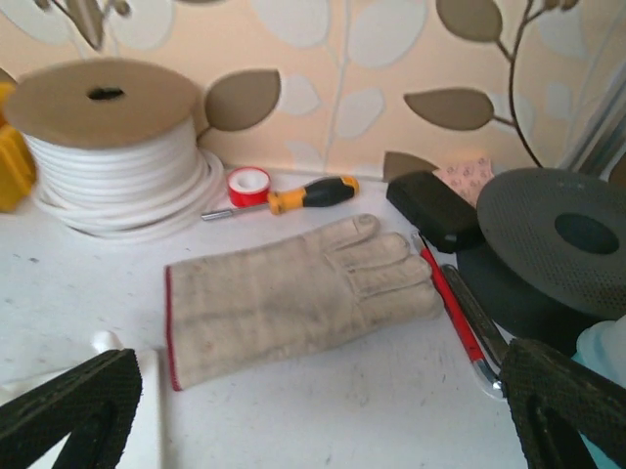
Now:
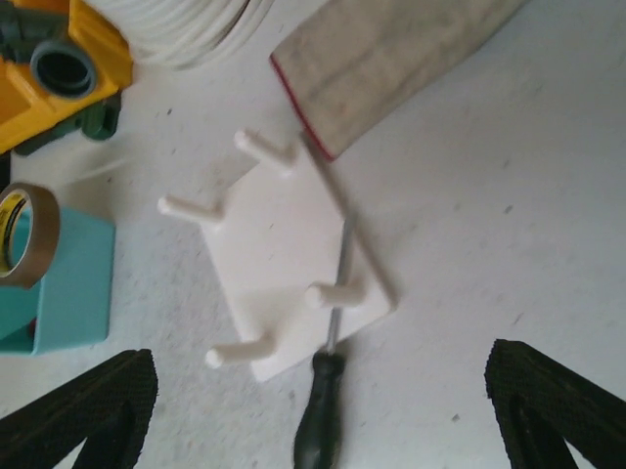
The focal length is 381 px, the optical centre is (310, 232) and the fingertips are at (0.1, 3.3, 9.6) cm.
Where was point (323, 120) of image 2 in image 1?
[187, 349]
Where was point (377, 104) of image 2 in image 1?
[240, 357]
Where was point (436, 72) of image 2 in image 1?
[297, 353]
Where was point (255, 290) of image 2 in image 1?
out of view
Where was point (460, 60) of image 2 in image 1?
[318, 350]
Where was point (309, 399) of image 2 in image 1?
out of view
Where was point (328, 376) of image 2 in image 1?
out of view
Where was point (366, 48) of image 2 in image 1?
[250, 306]
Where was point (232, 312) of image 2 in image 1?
out of view
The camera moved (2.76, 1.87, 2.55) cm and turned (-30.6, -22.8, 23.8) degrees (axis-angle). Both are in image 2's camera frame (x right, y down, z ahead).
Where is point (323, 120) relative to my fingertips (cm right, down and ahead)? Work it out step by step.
Match in image 1: (187, 349)
Lens distortion: small
Corrected for the turn = (187, 349) rotated by (30.6, 22.8, -23.8) degrees = (355, 149)
Disparity in x = 355 − 323 = 32 px
Pixels from centre = 355 − 310 = 45 px
Depth = (focal length × move right − pixels from centre × move ahead) / disparity = (381 × 2.76 − 45 × 2.55) / 32 = (1051.56 − 114.75) / 32 = 936.81 / 32 = 29.3 cm
Right of the camera = (x − centre x) × depth / focal length = (323 − 310) × 29.3 / 381 = 1.0 cm
Down from the camera = (y − centre y) × depth / focal length = (120 − 232) × 29.3 / 381 = -8.6 cm
Offset = (right, down, depth) − fingertips = (1.0, -8.6, 29.3) − (0.1, 3.3, 9.6) = (0.9, -11.9, 19.7) cm
If I closed now, would that point be between the fingertips? no
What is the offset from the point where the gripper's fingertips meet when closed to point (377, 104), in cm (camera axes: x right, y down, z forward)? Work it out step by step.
Match in image 1: (240, 357)
Lens distortion: small, but there's too little parallax to triangulate reliably
Estimated depth ≈ 27.6 cm
Right of the camera = (x − centre x) × depth / focal length = (377 − 310) × 27.6 / 381 = 4.9 cm
Down from the camera = (y − centre y) × depth / focal length = (104 − 232) × 27.6 / 381 = -9.3 cm
Offset = (right, down, depth) − fingertips = (4.9, -9.3, 27.6) − (0.1, 3.3, 9.6) = (4.8, -12.6, 18.0) cm
If I closed now, would that point be between the fingertips? no
